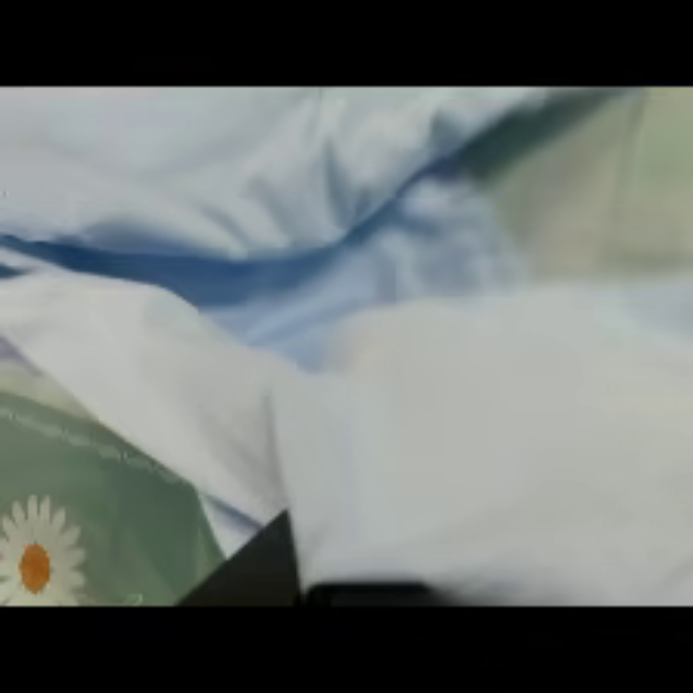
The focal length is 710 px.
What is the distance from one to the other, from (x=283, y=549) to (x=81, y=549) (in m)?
0.486

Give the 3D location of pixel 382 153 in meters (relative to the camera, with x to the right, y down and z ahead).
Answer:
(0.050, -0.142, 0.435)

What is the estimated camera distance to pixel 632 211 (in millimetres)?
369

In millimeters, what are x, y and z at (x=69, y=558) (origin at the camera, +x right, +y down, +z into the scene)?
(-197, 148, 605)

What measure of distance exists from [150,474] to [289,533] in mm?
413

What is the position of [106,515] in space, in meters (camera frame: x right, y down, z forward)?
(-0.160, 0.107, 0.584)

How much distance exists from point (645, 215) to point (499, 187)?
0.081m

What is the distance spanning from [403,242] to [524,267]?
0.078m

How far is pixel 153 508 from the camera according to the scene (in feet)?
1.831

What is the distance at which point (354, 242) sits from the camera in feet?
1.513

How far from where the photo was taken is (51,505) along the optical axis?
24.43 inches

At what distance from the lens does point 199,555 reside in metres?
0.533

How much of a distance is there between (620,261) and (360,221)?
158 mm

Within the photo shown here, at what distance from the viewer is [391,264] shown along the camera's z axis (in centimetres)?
44.7

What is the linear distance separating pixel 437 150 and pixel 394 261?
70 millimetres

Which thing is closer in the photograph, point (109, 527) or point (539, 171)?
point (539, 171)

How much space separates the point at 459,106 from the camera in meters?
0.407

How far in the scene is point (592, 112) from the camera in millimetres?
379

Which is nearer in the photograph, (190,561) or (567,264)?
(567,264)

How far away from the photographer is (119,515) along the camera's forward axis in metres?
0.577

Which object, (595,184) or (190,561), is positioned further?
(190,561)
